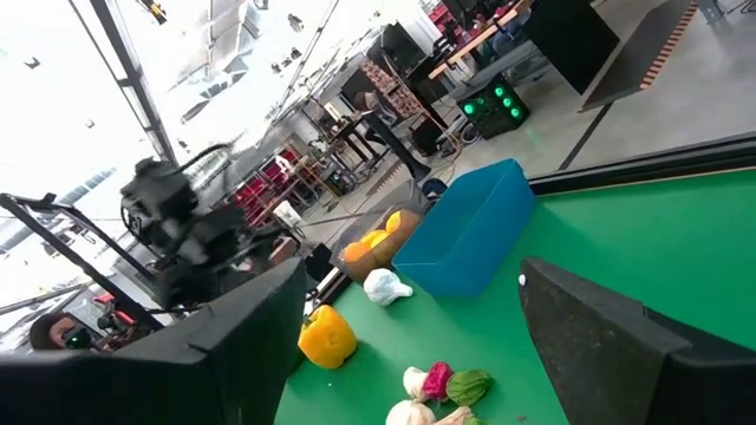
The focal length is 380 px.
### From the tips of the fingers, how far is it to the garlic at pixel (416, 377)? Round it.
Roughly 29 cm

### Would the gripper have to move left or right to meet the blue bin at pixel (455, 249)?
Right

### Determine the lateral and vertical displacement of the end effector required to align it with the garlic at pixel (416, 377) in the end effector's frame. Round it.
3 cm to the right / 22 cm down

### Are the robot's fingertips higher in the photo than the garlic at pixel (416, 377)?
Yes

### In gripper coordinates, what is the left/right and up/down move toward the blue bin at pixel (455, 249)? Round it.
8 cm to the right / 13 cm down

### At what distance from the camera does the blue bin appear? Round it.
Roughly 42 cm

